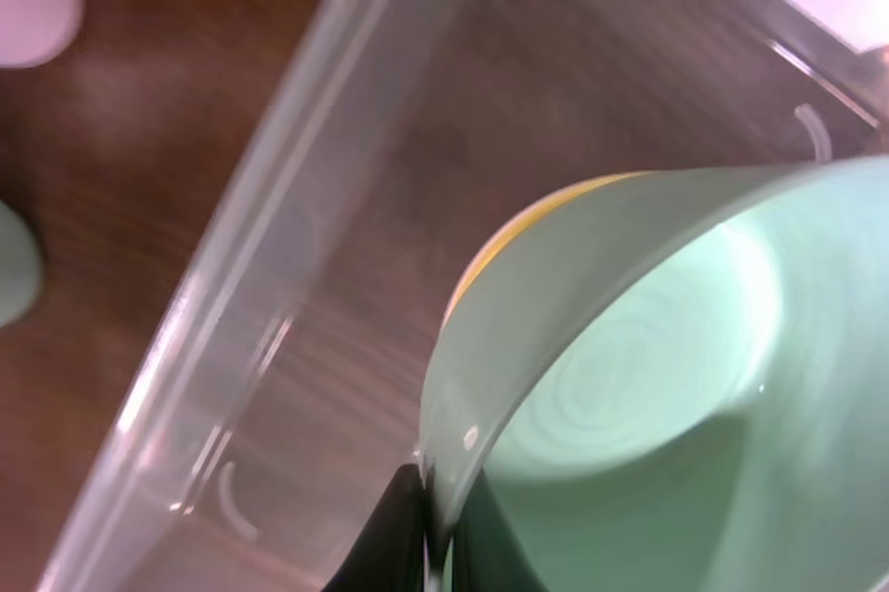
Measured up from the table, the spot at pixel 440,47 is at 0.0 cm.
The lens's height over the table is 21.4 cm.
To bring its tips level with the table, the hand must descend 12.9 cm.
